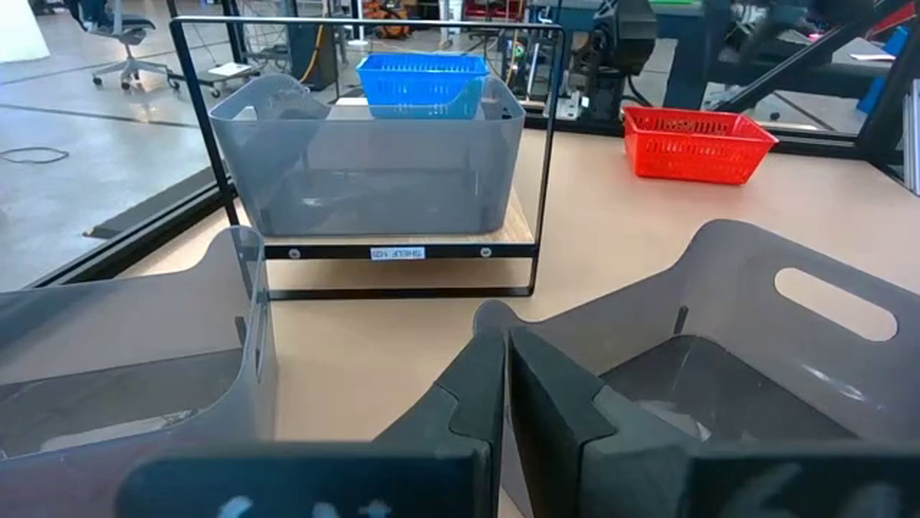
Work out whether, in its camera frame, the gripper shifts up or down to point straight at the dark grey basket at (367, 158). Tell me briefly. Up, in the camera frame.
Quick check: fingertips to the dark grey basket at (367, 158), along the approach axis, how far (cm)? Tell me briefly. The dark grey basket at (367, 158): 19.4 cm.
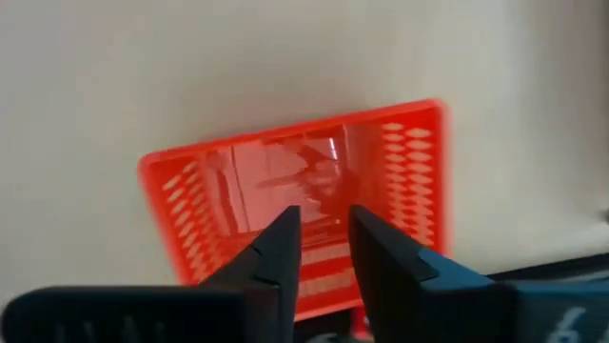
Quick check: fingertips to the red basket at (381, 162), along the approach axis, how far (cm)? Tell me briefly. The red basket at (381, 162): 10.6 cm.
